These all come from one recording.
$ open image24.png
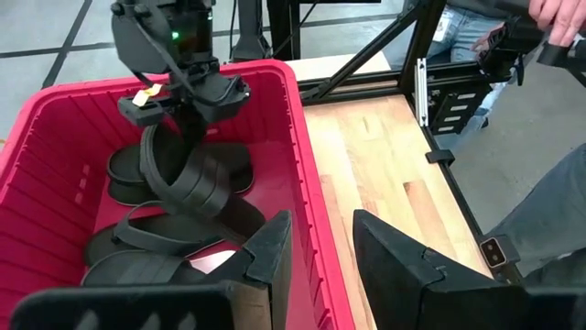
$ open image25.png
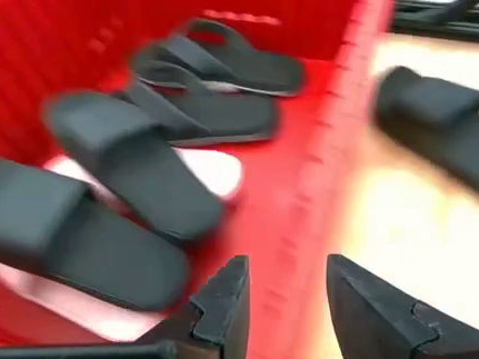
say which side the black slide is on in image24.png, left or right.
Left
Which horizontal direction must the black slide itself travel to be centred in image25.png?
Right
